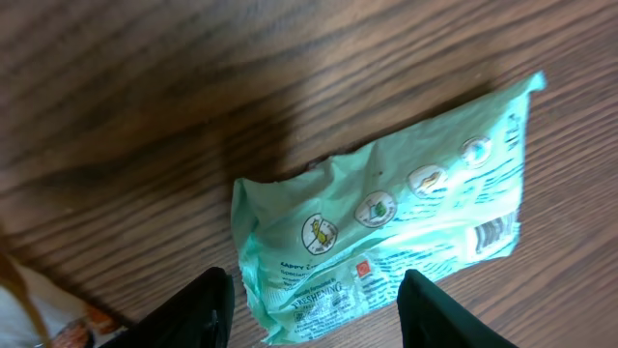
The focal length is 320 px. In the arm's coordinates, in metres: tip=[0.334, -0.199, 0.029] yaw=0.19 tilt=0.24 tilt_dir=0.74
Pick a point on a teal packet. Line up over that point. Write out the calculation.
Teal packet: at (404, 206)
Where the gripper would land: (299, 261)
Offset right in the picture ≈ 0.038 m
Offset up in the picture ≈ 0.017 m
Picture right, in the arm's axes = (cos(yaw), sin(yaw)) = (cos(0.19), sin(0.19)) = (0.982, 0.189)
Picture up, in the arm's axes = (-sin(yaw), cos(yaw)) = (-0.189, 0.982)
Move = offset right * picture right + offset up * picture up = 0.038 * (0.982, 0.189) + 0.017 * (-0.189, 0.982) = (0.034, 0.024) m
New position = tip + move = (0.334, -0.199) + (0.034, 0.024) = (0.368, -0.175) m
Distance to move = sqrt(0.034^2 + 0.024^2) = 0.042 m
Lined up before the move (within 0.02 m)? 0.042 >= 0.02, so no
